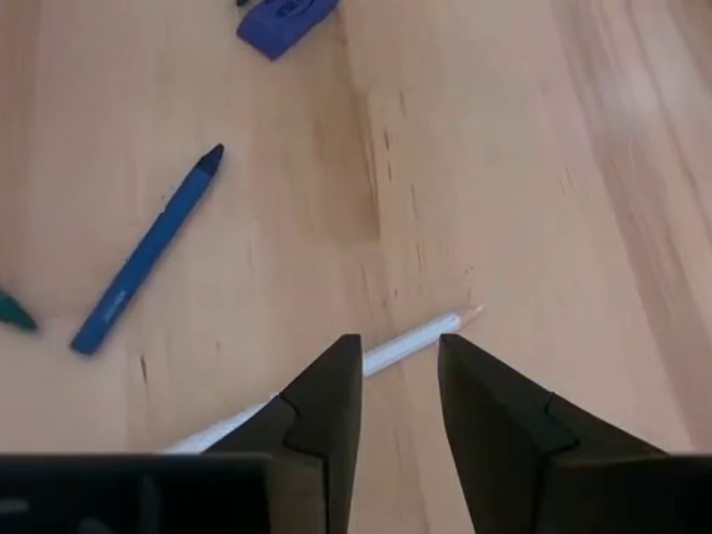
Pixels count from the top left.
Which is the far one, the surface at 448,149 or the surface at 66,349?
the surface at 448,149
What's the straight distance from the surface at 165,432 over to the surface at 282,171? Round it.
about 10 cm
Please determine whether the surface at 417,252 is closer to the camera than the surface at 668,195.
yes
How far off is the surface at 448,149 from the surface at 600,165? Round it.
about 8 cm
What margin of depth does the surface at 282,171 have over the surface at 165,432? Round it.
about 4 cm
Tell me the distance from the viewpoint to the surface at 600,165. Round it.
about 22 cm
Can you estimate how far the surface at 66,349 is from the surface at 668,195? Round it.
about 26 cm
